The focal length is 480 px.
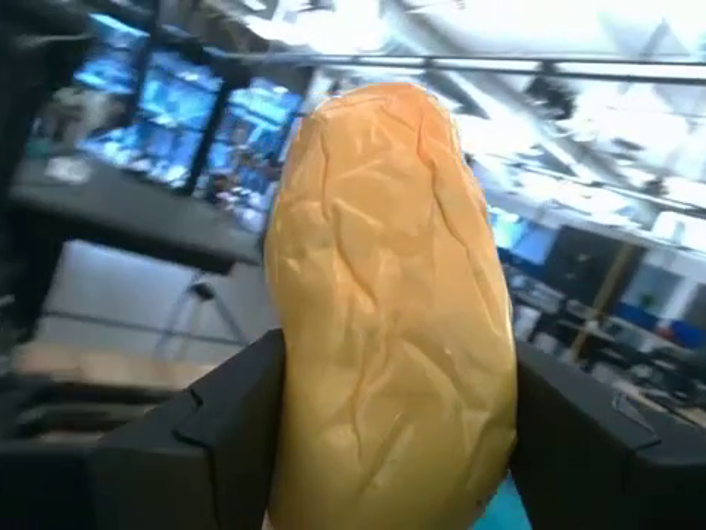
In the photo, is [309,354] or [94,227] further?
[94,227]

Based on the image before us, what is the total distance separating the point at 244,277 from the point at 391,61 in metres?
2.452

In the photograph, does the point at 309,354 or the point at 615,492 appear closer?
the point at 615,492

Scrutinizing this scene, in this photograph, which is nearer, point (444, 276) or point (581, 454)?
point (581, 454)

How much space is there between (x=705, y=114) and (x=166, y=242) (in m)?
3.970

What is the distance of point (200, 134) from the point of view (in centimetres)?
130.0

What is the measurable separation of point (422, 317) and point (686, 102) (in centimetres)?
421.8

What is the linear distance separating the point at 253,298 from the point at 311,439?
392.1 centimetres

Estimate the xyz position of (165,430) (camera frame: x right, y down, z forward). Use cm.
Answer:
(-2.4, 2.2, 6.2)

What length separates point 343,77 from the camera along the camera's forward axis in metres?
4.630

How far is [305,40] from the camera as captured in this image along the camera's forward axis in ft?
14.707

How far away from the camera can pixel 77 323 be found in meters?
2.261

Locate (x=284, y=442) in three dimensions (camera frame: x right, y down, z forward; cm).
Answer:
(-1.2, 3.2, 8.6)

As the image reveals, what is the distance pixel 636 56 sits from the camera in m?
3.272

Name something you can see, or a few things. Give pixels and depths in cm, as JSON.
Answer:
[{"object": "fruit", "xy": [393, 295], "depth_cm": 8.9}]

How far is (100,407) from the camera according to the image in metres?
0.538

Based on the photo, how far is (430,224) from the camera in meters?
0.095

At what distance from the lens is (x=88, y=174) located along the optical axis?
1.013 metres
